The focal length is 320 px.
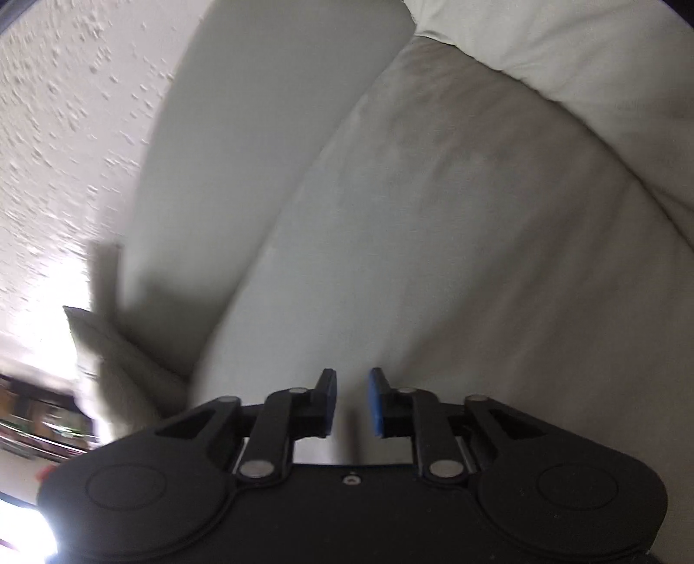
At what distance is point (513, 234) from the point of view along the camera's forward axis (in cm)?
12.7

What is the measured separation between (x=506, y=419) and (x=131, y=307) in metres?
0.859

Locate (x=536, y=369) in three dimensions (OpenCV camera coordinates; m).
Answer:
(0.066, 0.024, 0.102)

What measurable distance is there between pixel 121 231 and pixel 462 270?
827 millimetres

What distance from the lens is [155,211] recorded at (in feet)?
1.588

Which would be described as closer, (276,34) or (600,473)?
(600,473)

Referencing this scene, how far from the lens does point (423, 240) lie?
175mm

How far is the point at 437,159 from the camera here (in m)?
0.180

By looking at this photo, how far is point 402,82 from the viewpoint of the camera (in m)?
0.237

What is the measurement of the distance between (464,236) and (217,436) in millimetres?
136

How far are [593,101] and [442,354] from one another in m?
0.142

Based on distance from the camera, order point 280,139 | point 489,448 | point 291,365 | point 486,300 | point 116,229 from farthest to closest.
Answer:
1. point 116,229
2. point 280,139
3. point 291,365
4. point 486,300
5. point 489,448

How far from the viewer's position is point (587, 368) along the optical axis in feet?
0.280

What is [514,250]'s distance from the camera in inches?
4.90

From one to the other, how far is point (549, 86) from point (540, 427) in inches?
6.37

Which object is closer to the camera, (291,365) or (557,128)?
(557,128)

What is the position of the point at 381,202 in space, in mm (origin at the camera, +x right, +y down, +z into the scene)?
(19, -69, 218)

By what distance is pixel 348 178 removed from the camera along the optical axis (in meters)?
0.270

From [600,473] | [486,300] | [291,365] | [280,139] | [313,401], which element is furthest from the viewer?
[280,139]

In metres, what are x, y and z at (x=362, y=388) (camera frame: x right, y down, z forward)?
(0.005, 0.050, 0.184)

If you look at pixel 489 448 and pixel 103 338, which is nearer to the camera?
pixel 489 448

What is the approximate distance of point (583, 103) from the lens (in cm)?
10.0

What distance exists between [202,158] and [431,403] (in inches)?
18.68
